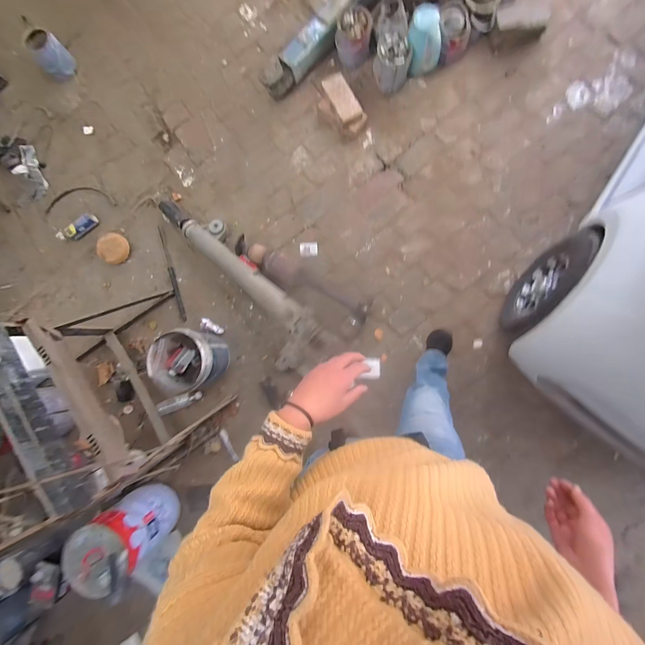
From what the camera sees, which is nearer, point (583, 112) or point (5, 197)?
point (583, 112)

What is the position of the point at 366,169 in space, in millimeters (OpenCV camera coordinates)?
(212, -733, 1473)

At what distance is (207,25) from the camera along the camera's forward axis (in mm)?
1566

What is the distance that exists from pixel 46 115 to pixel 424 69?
6.593 ft

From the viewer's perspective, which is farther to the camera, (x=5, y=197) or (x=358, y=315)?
(x=5, y=197)

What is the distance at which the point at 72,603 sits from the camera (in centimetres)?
130.2

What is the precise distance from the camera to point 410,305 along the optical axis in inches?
56.24

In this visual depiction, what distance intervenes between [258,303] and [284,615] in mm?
1292

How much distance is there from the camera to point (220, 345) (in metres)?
1.39

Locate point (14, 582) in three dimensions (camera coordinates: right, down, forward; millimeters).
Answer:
(-1148, 967, 1143)

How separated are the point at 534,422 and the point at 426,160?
4.237ft

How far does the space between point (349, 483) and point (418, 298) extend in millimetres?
1237

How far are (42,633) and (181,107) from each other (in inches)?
96.16

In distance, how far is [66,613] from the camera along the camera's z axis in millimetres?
1291

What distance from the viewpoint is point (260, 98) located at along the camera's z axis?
1.53 m

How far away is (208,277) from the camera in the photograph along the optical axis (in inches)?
58.76

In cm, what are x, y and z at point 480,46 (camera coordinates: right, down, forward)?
(72.3, -126.2, 140.2)

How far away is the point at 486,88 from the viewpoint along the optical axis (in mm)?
1406

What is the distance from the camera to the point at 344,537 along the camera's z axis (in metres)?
0.23

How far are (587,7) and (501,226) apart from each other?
0.99 m

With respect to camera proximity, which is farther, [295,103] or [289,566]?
[295,103]

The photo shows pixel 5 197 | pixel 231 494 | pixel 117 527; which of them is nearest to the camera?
pixel 231 494

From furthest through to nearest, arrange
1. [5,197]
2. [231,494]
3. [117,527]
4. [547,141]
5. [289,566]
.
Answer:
1. [5,197]
2. [547,141]
3. [117,527]
4. [231,494]
5. [289,566]
